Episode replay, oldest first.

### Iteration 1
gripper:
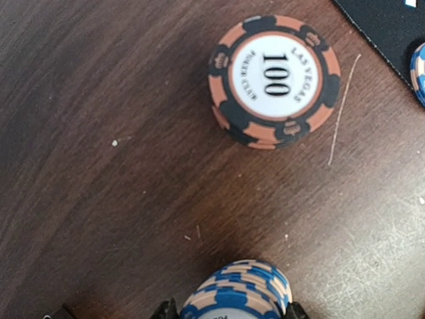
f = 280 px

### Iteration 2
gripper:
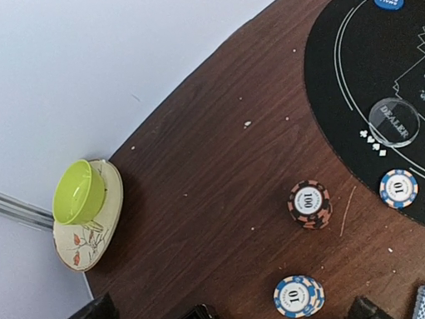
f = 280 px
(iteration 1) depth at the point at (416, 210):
110 mm

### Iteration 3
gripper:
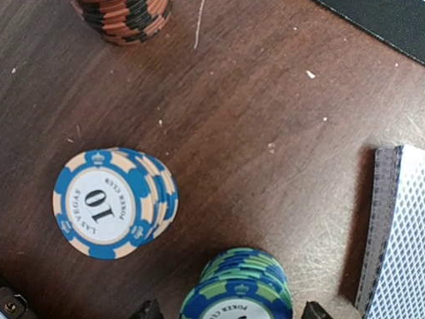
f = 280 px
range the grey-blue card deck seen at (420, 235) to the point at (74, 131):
169 mm
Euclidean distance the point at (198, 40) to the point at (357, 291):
146 mm
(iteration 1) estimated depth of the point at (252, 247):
121 mm
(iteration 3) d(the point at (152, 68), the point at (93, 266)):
97 mm
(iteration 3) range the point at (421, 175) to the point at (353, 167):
34 mm
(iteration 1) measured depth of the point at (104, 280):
131 mm
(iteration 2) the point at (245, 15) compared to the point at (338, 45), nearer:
The point at (338, 45)
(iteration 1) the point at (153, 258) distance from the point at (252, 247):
48 mm
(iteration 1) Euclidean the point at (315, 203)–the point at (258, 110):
60 mm
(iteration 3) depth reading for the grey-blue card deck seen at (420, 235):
101 mm
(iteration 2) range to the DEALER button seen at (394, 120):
262 mm
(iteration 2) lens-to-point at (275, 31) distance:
426 mm
